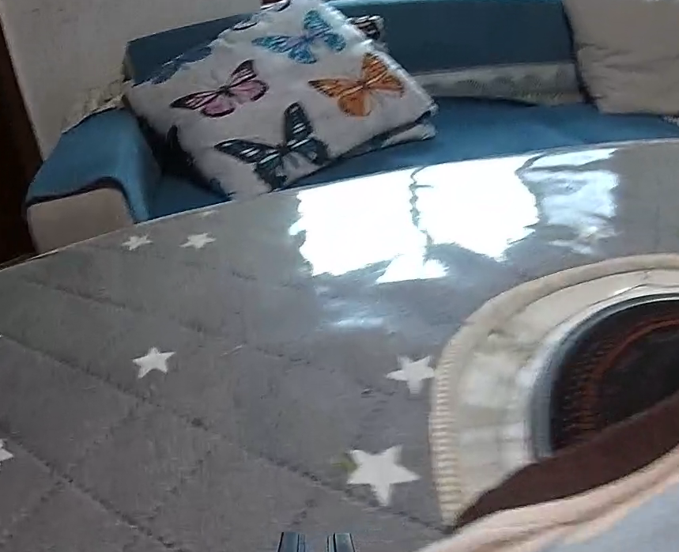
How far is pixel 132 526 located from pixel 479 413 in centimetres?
14.6

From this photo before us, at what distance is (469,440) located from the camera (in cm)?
22.0

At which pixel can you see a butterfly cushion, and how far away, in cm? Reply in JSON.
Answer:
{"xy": [278, 85], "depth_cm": 136.3}

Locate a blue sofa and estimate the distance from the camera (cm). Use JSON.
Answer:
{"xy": [509, 55], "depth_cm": 177.5}

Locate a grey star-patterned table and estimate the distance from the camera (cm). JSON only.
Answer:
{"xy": [58, 419], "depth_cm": 25.5}

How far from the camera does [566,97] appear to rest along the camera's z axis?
73.49 inches

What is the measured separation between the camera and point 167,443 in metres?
0.234

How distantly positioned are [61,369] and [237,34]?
1349mm

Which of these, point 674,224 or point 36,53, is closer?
point 674,224

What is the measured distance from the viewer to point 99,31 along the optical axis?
1.599 m

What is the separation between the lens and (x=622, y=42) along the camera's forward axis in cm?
171.1

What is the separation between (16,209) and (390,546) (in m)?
2.113

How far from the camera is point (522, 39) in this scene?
5.770 feet

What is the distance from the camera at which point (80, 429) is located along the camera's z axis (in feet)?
0.809

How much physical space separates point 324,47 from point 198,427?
1357 mm

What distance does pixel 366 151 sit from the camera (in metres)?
1.433

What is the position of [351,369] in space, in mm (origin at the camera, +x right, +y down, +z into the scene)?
(5, 42, 263)

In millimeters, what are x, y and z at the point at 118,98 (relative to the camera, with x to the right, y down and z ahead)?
(-570, -494, 1442)

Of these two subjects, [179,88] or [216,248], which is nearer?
[216,248]

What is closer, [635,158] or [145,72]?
[635,158]
